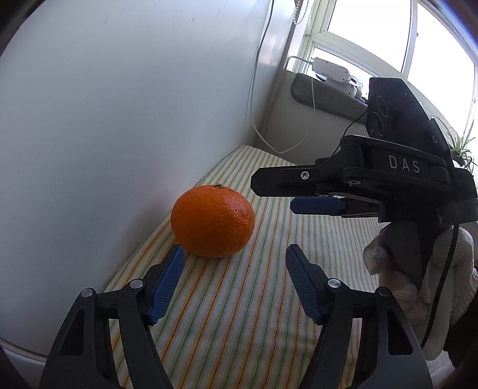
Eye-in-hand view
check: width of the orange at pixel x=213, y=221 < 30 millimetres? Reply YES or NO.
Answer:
NO
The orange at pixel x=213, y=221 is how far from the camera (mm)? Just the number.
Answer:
131
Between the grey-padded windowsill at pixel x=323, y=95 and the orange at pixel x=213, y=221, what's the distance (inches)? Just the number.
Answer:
17.9
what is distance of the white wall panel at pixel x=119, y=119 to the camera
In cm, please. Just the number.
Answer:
7.9
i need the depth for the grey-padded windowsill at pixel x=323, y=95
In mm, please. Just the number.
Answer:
386
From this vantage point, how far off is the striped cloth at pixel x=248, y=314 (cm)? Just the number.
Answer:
12.3
